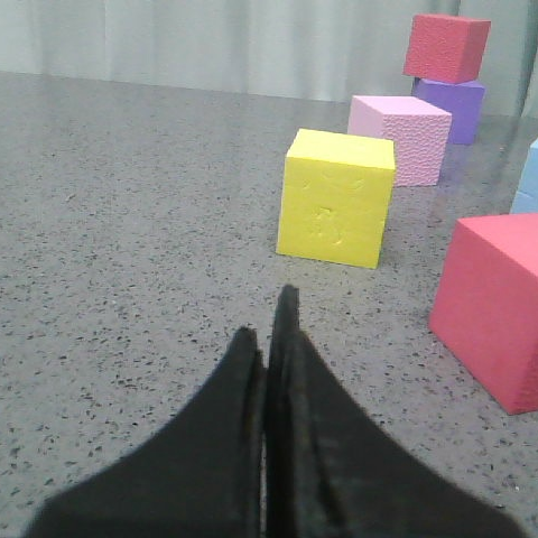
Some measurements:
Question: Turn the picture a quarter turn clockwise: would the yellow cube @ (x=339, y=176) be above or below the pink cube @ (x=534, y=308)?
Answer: above

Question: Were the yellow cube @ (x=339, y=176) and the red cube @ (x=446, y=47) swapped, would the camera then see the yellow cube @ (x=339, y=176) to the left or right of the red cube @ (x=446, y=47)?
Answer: right

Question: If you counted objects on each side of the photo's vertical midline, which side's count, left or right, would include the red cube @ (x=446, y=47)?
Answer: right

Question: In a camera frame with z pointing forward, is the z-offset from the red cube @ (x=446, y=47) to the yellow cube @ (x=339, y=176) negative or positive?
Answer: negative

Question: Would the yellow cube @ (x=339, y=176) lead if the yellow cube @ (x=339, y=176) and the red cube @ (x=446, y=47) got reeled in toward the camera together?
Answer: yes

